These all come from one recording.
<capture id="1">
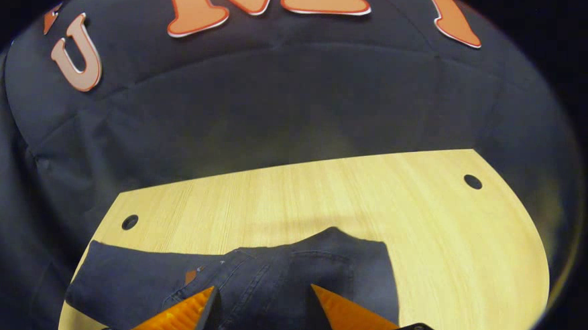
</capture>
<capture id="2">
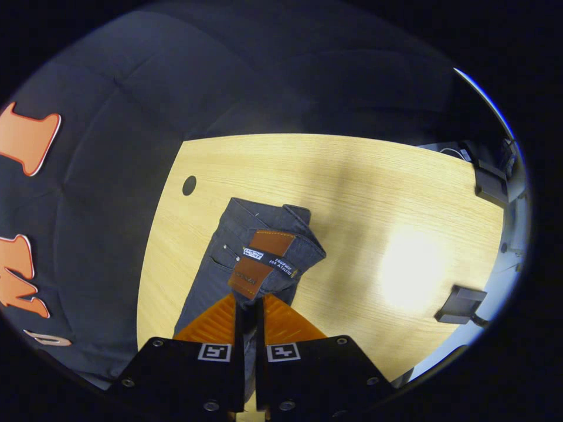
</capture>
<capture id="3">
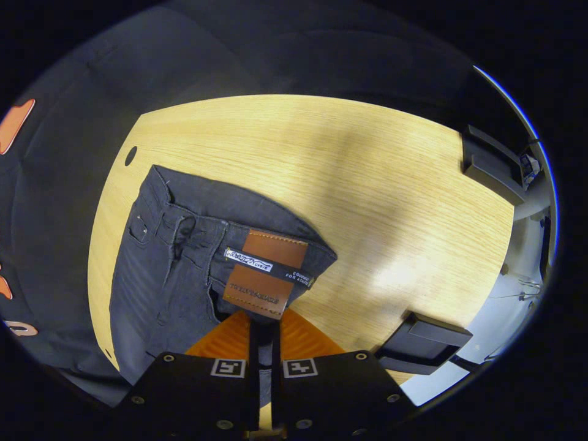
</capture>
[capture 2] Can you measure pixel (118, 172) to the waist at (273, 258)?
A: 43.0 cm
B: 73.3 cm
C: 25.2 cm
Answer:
A
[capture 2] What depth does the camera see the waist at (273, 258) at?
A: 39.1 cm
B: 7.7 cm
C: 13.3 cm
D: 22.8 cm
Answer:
C
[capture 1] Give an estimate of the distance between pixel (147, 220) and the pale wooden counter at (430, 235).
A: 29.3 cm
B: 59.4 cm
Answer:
B
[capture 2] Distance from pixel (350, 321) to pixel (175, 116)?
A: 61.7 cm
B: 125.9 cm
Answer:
A
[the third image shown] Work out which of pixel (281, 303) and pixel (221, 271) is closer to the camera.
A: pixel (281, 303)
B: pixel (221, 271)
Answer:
A
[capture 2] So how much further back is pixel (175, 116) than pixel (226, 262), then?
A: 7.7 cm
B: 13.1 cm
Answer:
A
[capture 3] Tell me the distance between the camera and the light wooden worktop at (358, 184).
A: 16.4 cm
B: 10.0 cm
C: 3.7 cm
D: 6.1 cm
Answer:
A
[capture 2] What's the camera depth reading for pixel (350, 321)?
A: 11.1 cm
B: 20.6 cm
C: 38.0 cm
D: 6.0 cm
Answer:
B
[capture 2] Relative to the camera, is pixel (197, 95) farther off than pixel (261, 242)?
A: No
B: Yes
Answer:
B
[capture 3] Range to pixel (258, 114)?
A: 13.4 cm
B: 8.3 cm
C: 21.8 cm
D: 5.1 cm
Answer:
C
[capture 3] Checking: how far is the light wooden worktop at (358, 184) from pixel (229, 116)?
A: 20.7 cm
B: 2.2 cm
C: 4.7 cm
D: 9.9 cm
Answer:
A
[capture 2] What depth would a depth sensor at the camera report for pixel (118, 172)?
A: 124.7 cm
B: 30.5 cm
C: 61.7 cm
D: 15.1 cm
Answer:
B
